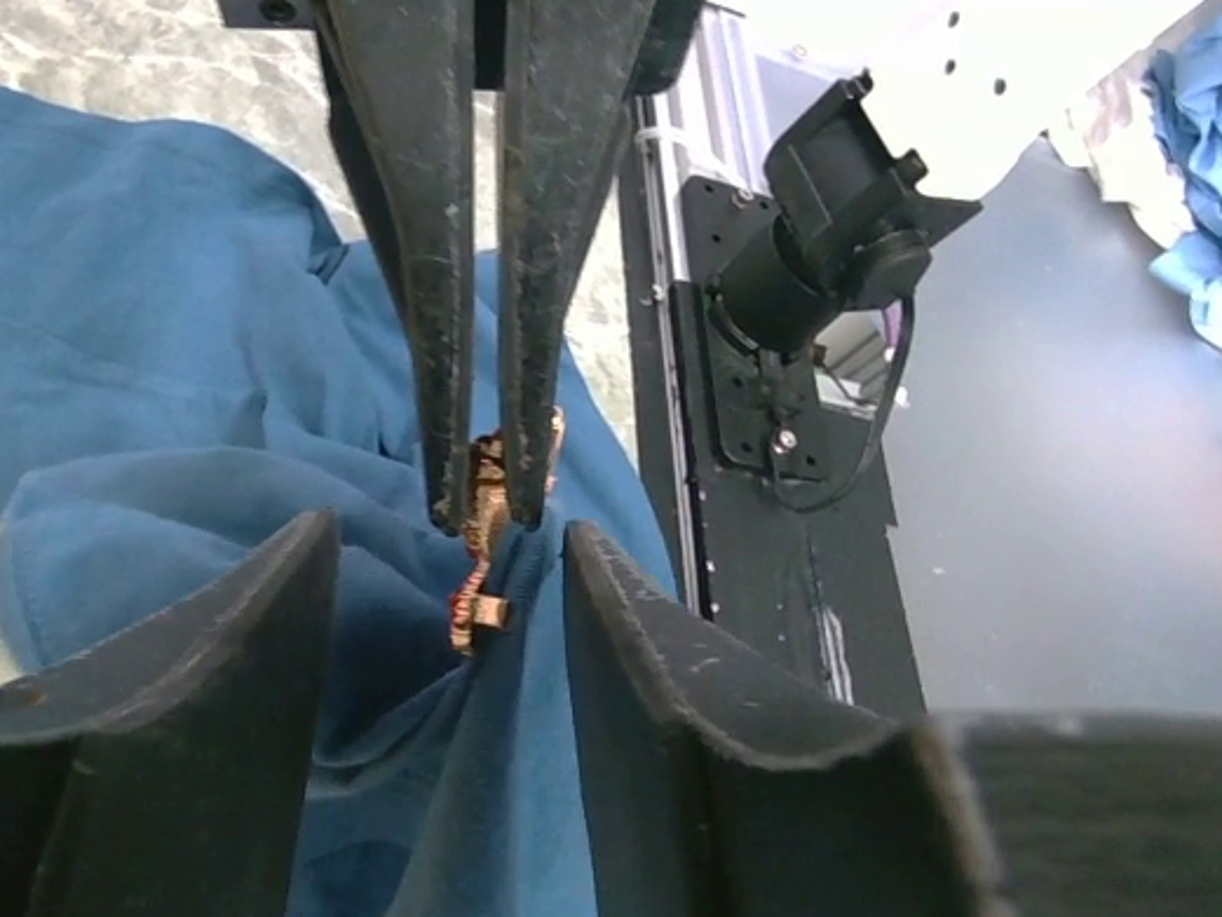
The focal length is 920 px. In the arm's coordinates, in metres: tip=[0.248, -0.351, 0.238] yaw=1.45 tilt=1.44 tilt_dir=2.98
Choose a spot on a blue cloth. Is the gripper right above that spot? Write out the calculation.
Blue cloth: at (155, 364)
Going straight down, the gripper lands at: (448, 539)
Gap right in the image ≈ -0.071 m
Gap up in the image ≈ 0.159 m
Image right, in the arm's axes = (cos(yaw), sin(yaw)) = (cos(1.45), sin(1.45)) = (0.121, 0.993)
Image up, in the arm's axes = (-sin(yaw), cos(yaw)) = (-0.993, 0.121)
Move = gap right · image right + gap up · image up = -0.071 · (0.121, 0.993) + 0.159 · (-0.993, 0.121) = (-0.166, -0.051) m
New position = tip + move = (0.248, -0.351) + (-0.166, -0.051) = (0.082, -0.402) m
Length of the move = √((-0.166)² + (-0.051)²) = 0.174 m
Lined up (within 0.02 m)? 0.174 ≥ 0.02, so no
